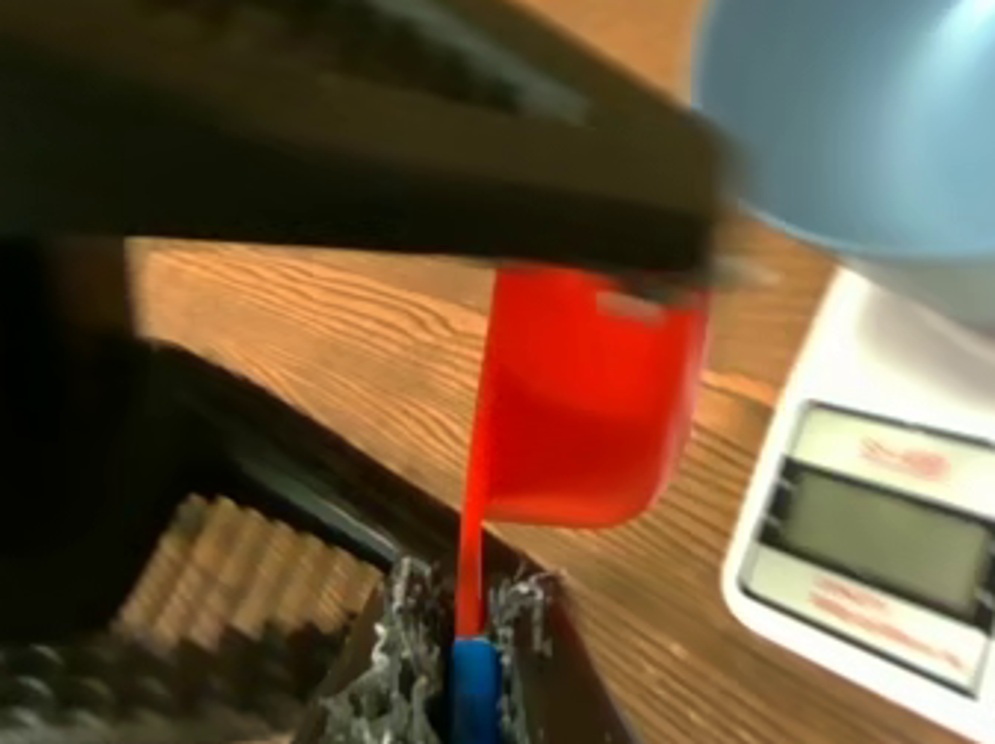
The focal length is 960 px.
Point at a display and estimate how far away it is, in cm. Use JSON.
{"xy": [866, 532], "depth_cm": 23.5}
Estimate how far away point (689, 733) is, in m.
0.26
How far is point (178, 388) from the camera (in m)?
0.14
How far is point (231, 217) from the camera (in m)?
0.06
